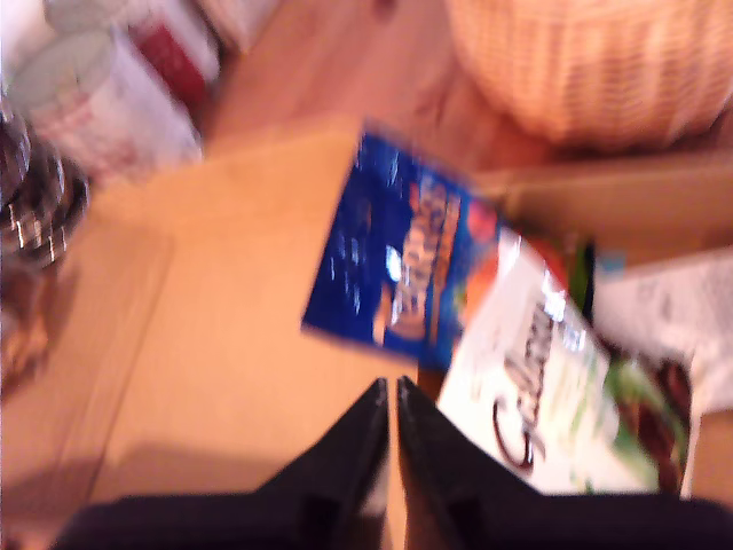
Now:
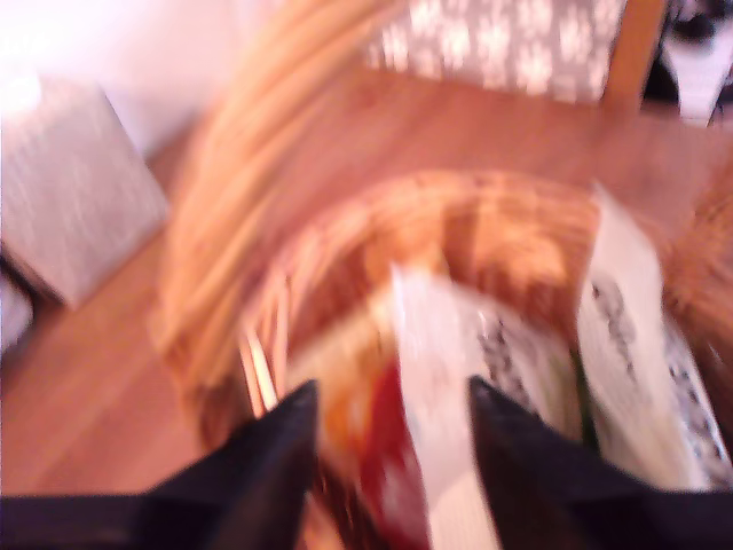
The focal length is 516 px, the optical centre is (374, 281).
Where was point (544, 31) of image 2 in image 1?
out of view
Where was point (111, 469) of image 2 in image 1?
[318, 123]
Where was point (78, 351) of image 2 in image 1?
[263, 73]
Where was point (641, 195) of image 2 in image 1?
out of view
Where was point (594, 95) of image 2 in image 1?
out of view
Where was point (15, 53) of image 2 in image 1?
out of view
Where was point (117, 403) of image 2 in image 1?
[306, 92]
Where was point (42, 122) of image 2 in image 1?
out of view
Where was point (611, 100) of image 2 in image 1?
out of view
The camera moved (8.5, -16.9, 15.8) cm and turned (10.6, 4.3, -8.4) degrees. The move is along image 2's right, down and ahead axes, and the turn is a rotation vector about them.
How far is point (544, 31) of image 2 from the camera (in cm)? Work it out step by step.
In image 1: out of view, so can't triangulate
Depth by eye ≈ 45.0 cm
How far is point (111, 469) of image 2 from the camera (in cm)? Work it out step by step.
In image 1: (318, 123)
Lens distortion: small
With the camera's turn undone = (318, 123) rotated by (-10.6, -4.3, 8.4) degrees = (298, 213)
Disparity in y = 213 - 469 = -256 px
Pixels from centre = 213 - 281 = -68 px
Depth = (focal length * move down - pixels from centre * move ahead) / disparity = (516 * (-16.9) - (-68) * 15.8) / (-256) = (-8720.4 - (-1074.4)) / (-256) = -7646 / (-256) = 29.9 cm
